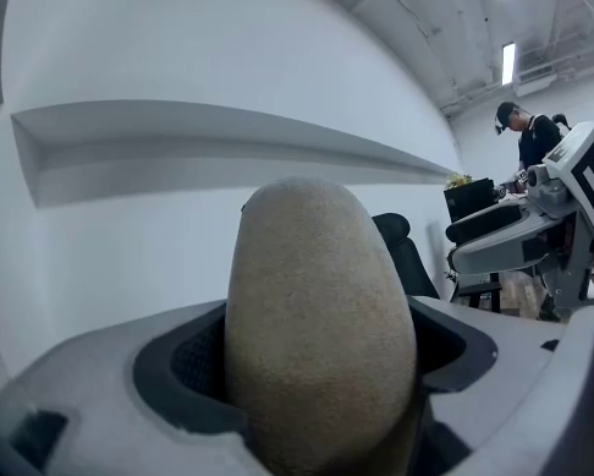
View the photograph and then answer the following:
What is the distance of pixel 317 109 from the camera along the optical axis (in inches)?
19.72

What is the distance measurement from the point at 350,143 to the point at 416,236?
92.4 centimetres

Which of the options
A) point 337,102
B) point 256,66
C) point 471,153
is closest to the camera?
point 256,66

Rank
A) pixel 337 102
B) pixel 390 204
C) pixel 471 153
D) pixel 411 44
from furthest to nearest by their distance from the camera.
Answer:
pixel 471 153 > pixel 411 44 > pixel 390 204 > pixel 337 102

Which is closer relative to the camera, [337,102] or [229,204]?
[229,204]

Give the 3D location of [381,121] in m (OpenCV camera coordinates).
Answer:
(0.430, -0.594, 0.763)

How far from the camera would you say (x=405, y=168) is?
4.081 ft

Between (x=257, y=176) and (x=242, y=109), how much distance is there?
0.218 m

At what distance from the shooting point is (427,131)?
1361mm

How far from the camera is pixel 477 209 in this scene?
3.117ft

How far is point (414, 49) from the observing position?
4.314 feet

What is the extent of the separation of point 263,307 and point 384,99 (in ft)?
4.192

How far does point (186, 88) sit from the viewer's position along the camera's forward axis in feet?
0.956

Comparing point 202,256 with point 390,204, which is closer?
point 202,256

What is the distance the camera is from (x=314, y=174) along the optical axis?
69.1cm

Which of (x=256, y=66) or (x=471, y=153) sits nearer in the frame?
(x=256, y=66)

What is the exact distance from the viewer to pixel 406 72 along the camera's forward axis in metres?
1.501

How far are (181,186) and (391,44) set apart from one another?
2743mm

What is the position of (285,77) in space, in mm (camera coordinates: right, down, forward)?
(-52, -484, 439)

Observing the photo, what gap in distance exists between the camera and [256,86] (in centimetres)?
38.4

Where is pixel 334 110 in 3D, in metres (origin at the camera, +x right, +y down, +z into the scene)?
(0.123, -0.451, 0.549)

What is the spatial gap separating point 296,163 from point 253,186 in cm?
19.9

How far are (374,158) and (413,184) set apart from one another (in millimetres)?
631
